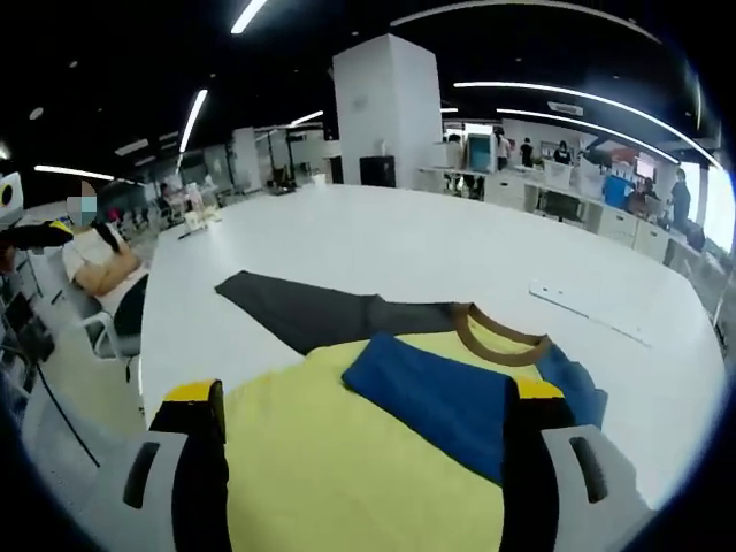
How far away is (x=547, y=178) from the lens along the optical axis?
1.562m

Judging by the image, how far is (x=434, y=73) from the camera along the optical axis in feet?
7.827

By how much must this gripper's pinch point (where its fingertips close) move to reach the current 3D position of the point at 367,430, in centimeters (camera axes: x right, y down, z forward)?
(-0.8, 8.7, 6.4)

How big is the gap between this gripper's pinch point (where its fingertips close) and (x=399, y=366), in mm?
138

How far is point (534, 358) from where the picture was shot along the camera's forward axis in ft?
0.751

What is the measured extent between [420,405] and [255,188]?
6.751 metres

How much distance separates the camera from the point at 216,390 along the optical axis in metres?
0.086

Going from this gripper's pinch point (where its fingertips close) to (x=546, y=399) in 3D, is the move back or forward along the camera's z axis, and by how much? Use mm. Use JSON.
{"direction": "back", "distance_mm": 61}

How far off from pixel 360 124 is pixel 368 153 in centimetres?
41.5

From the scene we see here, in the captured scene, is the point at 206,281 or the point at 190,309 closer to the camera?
the point at 190,309

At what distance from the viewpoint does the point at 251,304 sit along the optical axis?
0.389 metres

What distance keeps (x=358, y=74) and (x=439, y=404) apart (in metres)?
3.401

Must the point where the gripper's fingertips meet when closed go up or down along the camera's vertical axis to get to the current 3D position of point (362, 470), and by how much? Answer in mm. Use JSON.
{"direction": "down", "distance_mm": 108}

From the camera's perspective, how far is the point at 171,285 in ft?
1.564

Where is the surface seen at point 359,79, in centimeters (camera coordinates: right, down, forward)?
(-5.5, -247.3, 232.6)

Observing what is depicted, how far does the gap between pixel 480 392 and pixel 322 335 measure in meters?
0.209

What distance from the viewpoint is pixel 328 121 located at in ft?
10.358

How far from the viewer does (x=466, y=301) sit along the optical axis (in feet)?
1.157

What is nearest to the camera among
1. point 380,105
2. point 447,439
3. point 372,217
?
point 447,439

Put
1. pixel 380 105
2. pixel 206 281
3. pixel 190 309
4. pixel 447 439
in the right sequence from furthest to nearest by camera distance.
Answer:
pixel 380 105
pixel 206 281
pixel 190 309
pixel 447 439

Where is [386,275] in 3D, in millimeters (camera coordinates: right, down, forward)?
(42, -1, 440)

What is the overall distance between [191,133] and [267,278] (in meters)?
6.407

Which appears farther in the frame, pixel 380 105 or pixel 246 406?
pixel 380 105

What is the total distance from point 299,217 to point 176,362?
67.6 cm

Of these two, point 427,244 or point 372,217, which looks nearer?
point 427,244

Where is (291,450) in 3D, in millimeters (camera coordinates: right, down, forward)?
(-66, 159, 173)

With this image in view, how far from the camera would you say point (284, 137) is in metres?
5.564
